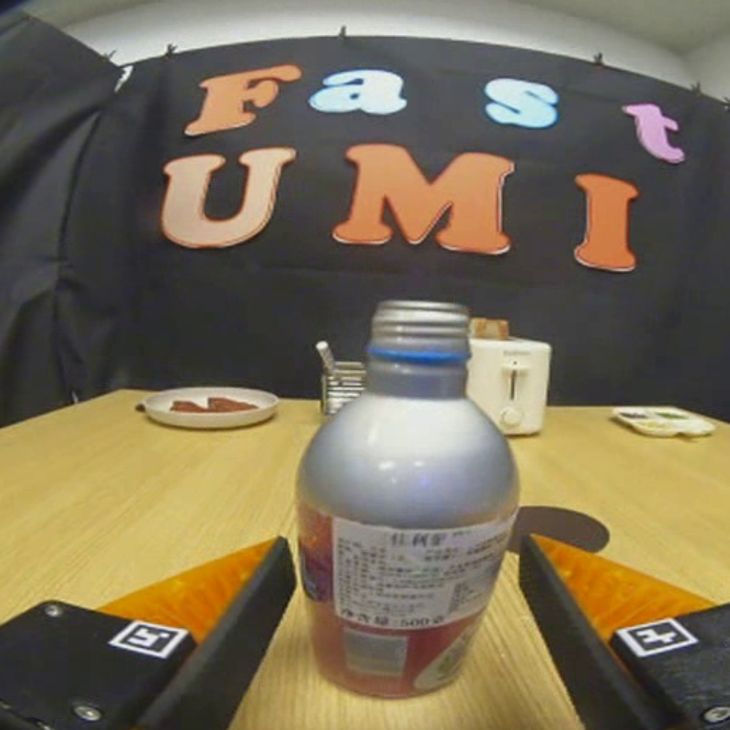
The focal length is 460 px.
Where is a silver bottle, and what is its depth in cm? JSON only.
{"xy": [405, 465], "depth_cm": 11.9}
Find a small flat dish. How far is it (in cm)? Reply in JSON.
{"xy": [664, 421], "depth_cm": 71.7}
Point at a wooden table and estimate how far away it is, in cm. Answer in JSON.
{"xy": [45, 507], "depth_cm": 29.0}
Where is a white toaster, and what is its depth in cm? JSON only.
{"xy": [509, 381], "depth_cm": 65.6}
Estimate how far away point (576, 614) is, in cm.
9.4
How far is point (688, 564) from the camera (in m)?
0.26
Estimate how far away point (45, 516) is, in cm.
27.4
